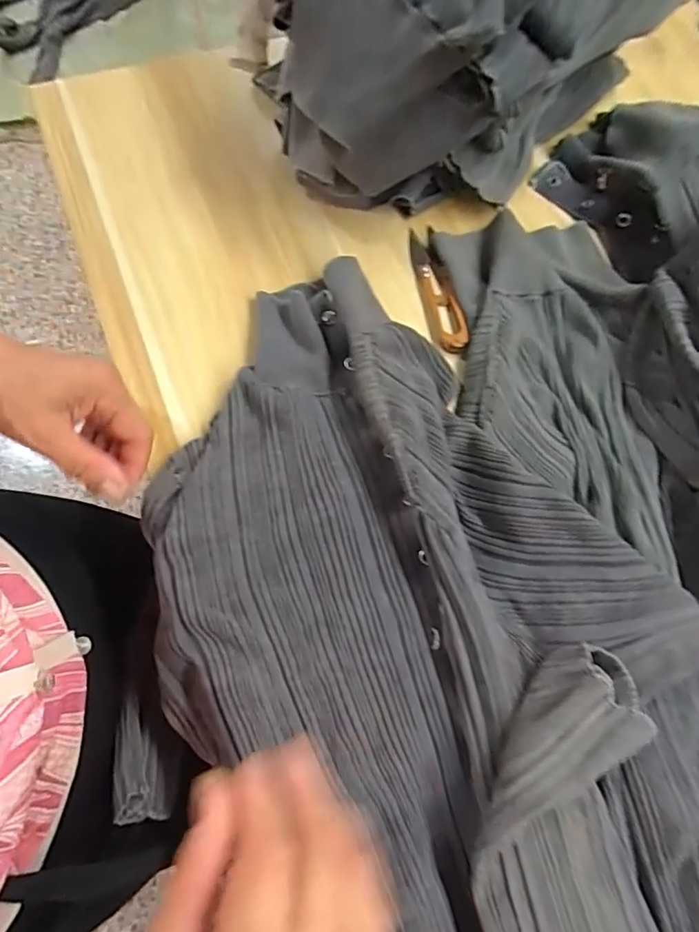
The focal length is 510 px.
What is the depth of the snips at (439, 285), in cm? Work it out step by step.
Opposite edges: (414, 231), (447, 353)
True size ≈ 10.2 cm
Apparent size = sqrt((447 - 414)^2 + (353 - 231)^2) = 126 px
Depth = focal length * true size / apparent size = 510 * 10.2 / 126 = 41.3 cm
